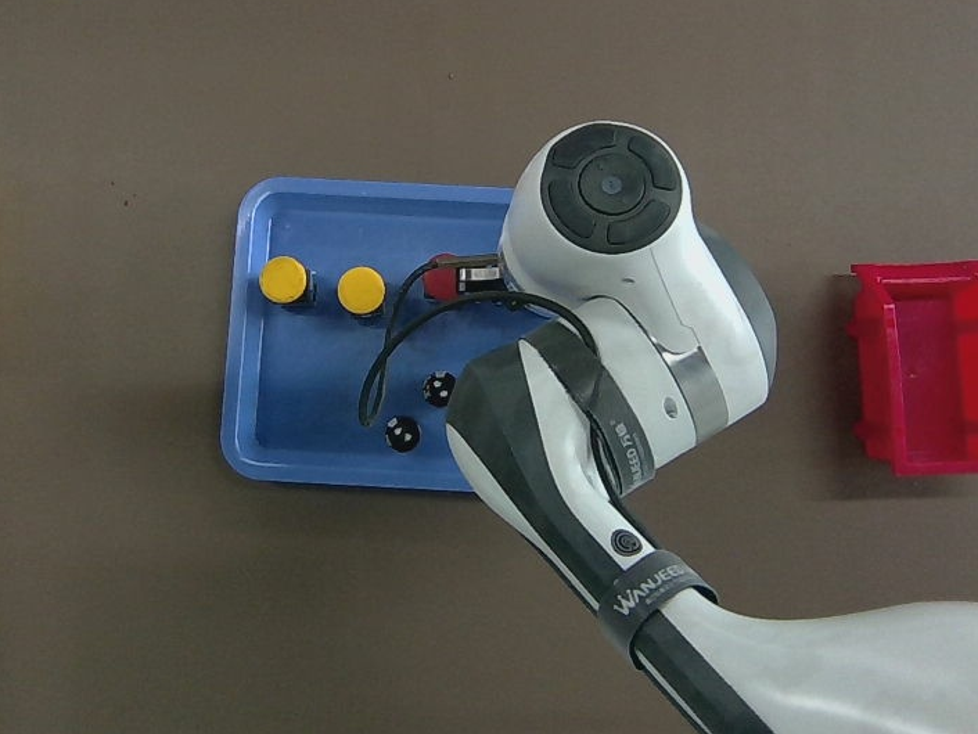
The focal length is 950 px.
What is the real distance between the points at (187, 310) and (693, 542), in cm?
49.4
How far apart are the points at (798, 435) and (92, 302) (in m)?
0.642
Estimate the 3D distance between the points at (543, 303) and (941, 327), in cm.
46.8
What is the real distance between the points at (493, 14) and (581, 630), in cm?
56.0
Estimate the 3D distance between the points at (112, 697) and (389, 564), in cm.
26.2
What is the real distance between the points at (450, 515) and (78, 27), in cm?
56.4
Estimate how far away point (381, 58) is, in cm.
88.1
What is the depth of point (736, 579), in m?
0.827
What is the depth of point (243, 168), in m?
0.876
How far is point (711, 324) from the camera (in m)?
0.475
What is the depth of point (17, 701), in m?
0.811
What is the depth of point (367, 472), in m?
0.811
